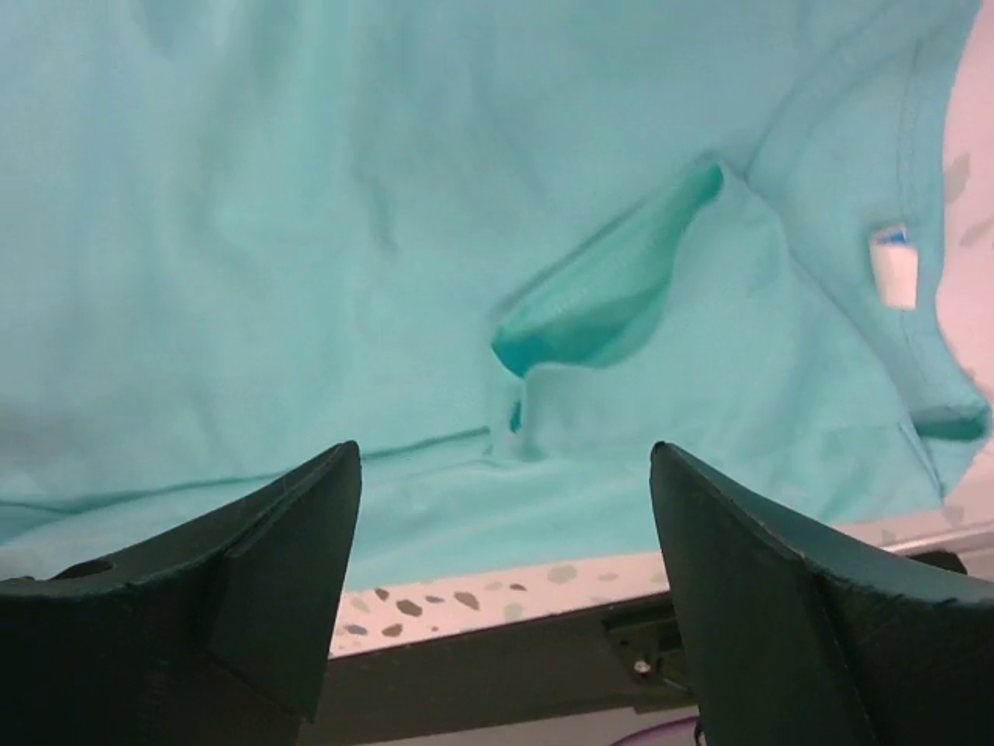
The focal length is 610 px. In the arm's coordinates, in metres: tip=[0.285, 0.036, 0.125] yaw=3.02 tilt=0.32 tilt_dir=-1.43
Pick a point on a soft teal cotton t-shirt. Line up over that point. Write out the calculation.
Soft teal cotton t-shirt: pixel (508, 244)
Where the gripper would land: (531, 269)
Error right in the image ≈ -0.009 m
Error up in the image ≈ 0.011 m
Image right, in the arm's axes = (cos(yaw), sin(yaw)) = (cos(3.02), sin(3.02)) = (-0.993, 0.121)
Image up, in the arm's axes = (-sin(yaw), cos(yaw)) = (-0.121, -0.993)
Move = error right * image right + error up * image up = -0.009 * (-0.993, 0.121) + 0.011 * (-0.121, -0.993) = (0.008, -0.012) m
New position = tip + move = (0.285, 0.036) + (0.008, -0.012) = (0.293, 0.024) m
Distance to move = sqrt(0.008^2 + (-0.012)^2) = 0.014 m
Already lined up (within 0.02 m)? 0.014 < 0.02, so yes
